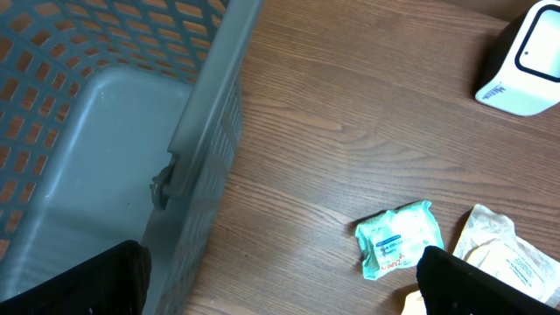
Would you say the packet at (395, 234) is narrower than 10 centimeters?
yes
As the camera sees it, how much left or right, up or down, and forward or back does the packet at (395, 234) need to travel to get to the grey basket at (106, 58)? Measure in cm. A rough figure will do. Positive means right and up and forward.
-38, 23, 1
